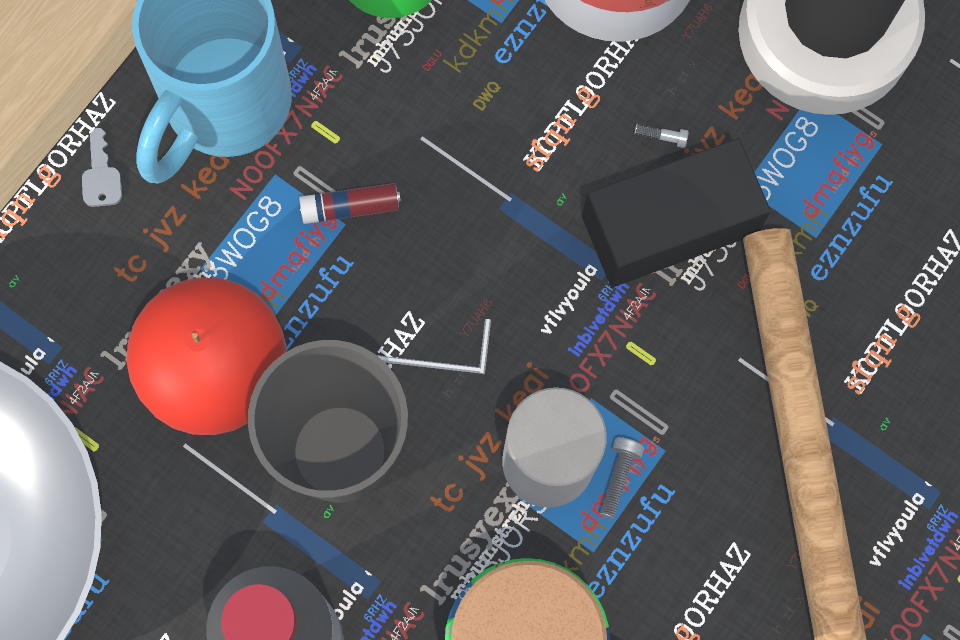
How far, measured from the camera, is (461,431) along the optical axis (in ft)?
3.053

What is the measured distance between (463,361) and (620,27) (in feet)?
0.634

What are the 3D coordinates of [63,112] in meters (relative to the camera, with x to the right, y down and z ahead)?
(-0.416, -0.207, 1.843)

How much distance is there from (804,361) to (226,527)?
0.299 metres

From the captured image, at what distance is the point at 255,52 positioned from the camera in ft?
3.186

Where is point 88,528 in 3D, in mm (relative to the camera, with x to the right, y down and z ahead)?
(-187, 100, 880)

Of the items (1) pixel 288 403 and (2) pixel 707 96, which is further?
(2) pixel 707 96

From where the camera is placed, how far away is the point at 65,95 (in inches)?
72.72

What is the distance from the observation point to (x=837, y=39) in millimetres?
920

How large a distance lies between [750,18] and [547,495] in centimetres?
27.1

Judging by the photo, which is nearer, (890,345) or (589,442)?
(589,442)

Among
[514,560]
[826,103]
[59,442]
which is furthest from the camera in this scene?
[826,103]

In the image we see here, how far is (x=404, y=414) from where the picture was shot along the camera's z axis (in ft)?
2.730

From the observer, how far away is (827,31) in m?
0.916

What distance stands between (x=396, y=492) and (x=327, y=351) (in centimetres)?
10.9

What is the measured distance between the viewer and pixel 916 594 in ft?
3.004

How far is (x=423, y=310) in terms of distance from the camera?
0.945 meters
